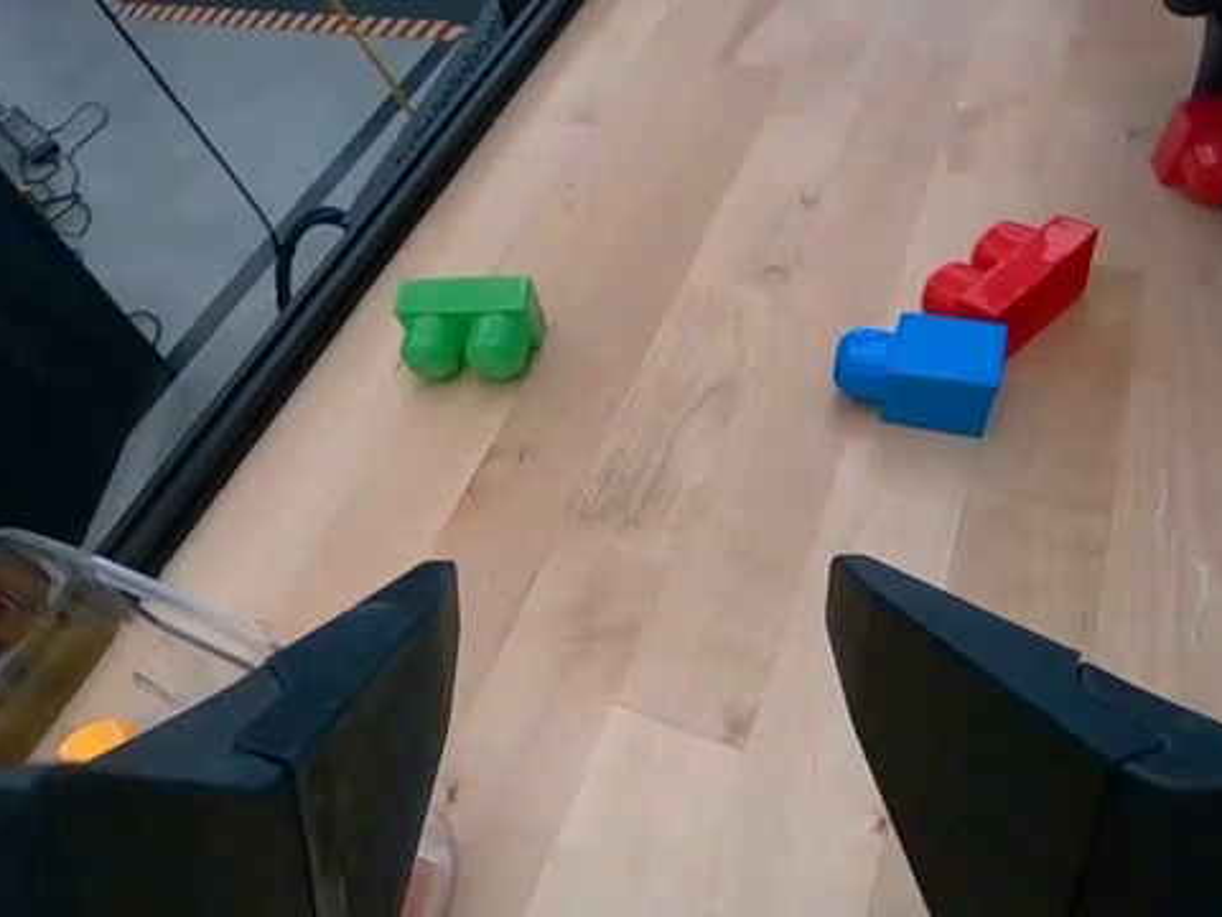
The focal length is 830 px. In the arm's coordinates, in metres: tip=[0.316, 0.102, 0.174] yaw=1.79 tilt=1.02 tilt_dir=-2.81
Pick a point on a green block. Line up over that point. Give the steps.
Green block: pixel (472, 317)
Spot straight below the gripper: (706, 891)
Offset right in the picture ~ -0.080 m
Offset up in the picture ~ 0.230 m
Picture right, in the arm's axes = (cos(yaw), sin(yaw)) = (cos(1.79), sin(1.79)) = (-0.217, 0.976)
Picture up, in the arm's axes = (-sin(yaw), cos(yaw)) = (-0.976, -0.217)
Move = offset right * picture right + offset up * picture up = -0.080 * (-0.217, 0.976) + 0.230 * (-0.976, -0.217) = (-0.207, -0.128) m
Target = tip + move = (0.316, 0.102) + (-0.207, -0.128) = (0.109, -0.026) m
Distance to move = sqrt((-0.207)**2 + (-0.128)**2) = 0.243 m
Lined up already (within 0.02 m)? 0.243 >= 0.02, so no
